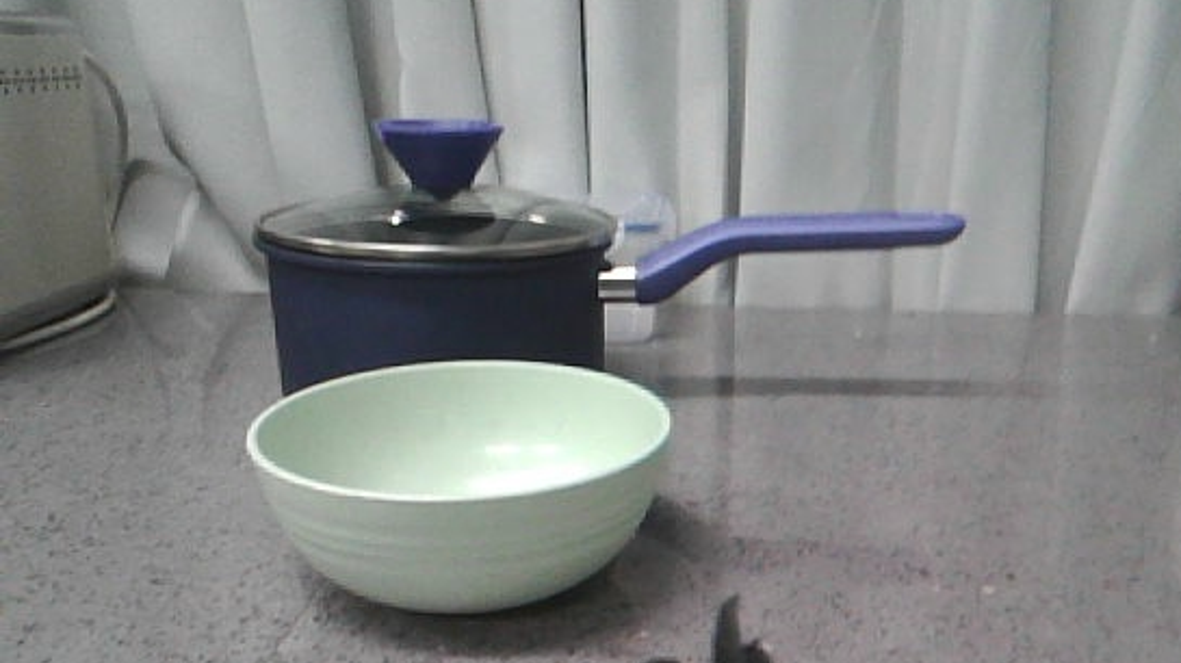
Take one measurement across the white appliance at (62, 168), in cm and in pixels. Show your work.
Actual span ~ 17.7 cm
Endpoints: (62, 20), (62, 330)
Span in the image = 330 - 20 = 310 px
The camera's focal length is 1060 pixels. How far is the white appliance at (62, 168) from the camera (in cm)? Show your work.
Distance = focal length * actual span / span in the image = 1060 * 17.7 / 310 = 60.5 cm
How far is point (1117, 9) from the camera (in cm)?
67.6
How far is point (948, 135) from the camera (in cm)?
69.9
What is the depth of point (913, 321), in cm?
73.1
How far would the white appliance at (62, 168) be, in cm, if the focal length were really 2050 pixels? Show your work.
Distance = focal length * actual span / span in the image = 2050 * 17.7 / 310 = 117.0 cm
